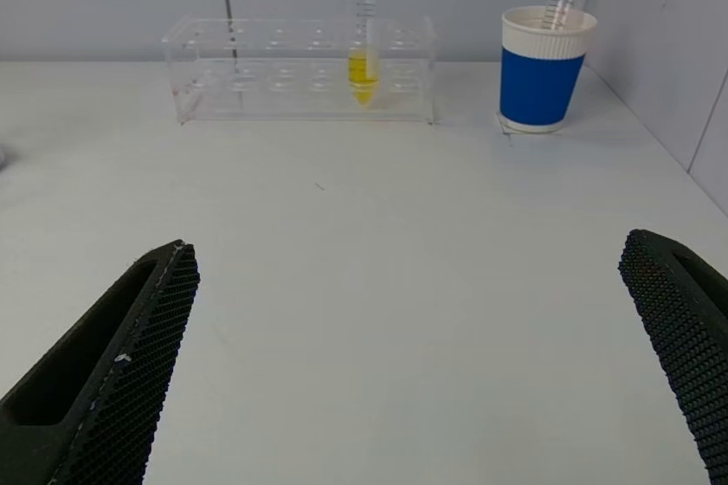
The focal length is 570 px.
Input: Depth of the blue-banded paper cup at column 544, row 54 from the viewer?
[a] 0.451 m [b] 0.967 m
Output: [a] 0.451 m
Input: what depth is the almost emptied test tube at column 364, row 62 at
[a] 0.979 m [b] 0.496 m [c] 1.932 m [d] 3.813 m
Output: [b] 0.496 m
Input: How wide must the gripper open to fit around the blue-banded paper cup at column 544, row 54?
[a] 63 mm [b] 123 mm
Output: [a] 63 mm
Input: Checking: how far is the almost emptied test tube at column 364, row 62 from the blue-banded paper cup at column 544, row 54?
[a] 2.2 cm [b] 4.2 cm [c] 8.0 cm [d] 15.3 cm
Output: [d] 15.3 cm
